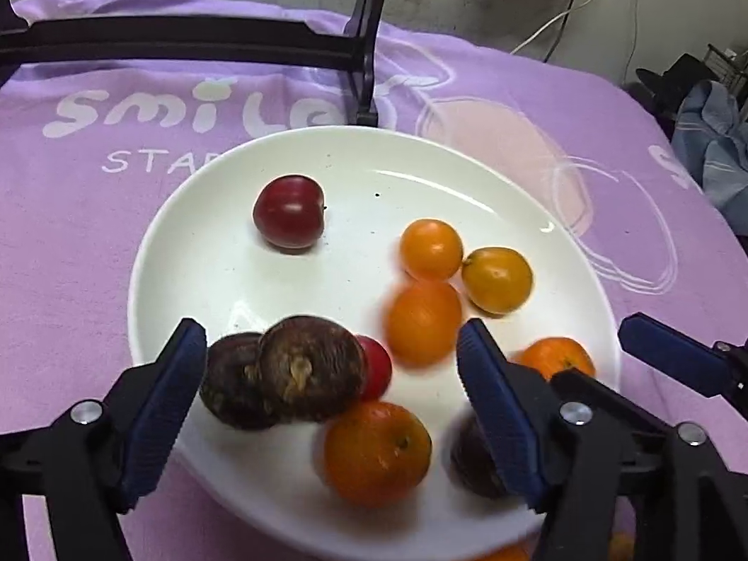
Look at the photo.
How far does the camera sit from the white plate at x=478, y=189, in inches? 11.1 in
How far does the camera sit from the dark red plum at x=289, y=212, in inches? 8.8 in
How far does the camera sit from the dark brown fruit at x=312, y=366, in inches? 6.0 in
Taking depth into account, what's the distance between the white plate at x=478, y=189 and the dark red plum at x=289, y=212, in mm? 136 mm
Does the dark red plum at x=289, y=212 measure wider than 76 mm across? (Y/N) N
